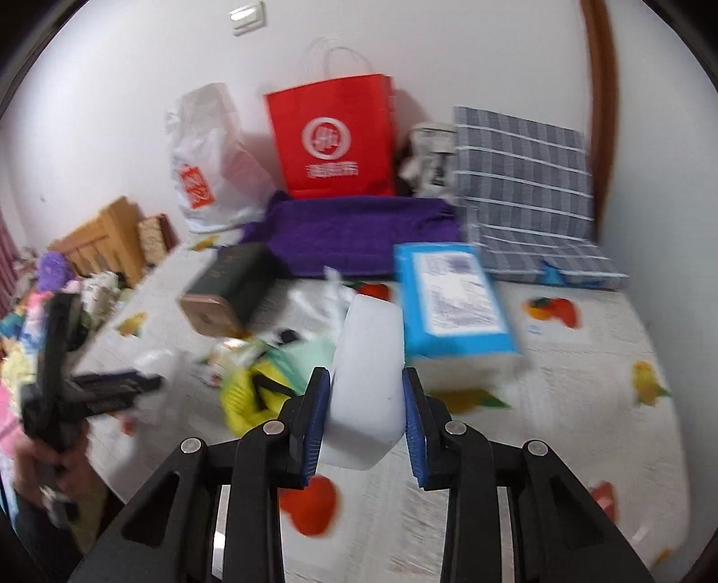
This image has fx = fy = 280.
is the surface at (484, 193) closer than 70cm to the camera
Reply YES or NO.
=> YES
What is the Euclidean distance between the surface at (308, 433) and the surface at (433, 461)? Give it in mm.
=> 37mm
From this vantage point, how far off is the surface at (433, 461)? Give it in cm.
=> 6.4cm
